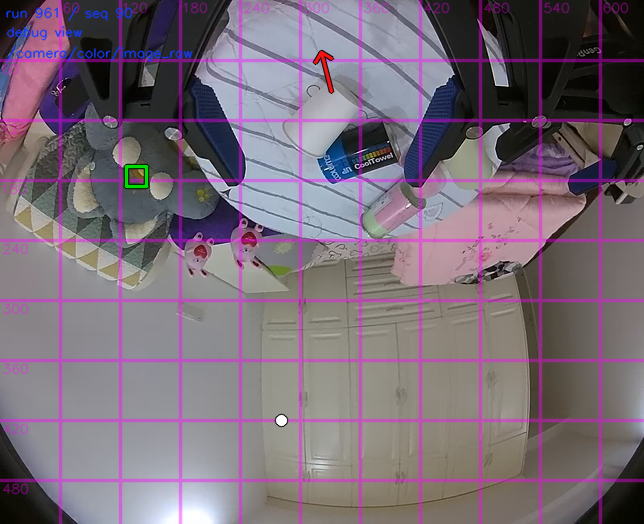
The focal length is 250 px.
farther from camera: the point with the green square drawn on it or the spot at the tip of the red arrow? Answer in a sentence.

Of the point with the green square drawn on it and the spot at the tip of the red arrow, the one with the larger depth is the point with the green square drawn on it.

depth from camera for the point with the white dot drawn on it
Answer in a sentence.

In this image, the depth of the point with the white dot drawn on it is roughly 5.7 ft.

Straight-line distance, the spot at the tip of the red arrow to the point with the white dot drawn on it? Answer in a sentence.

The straight-line distance between the spot at the tip of the red arrow and the point with the white dot drawn on it is 7.6 ft.

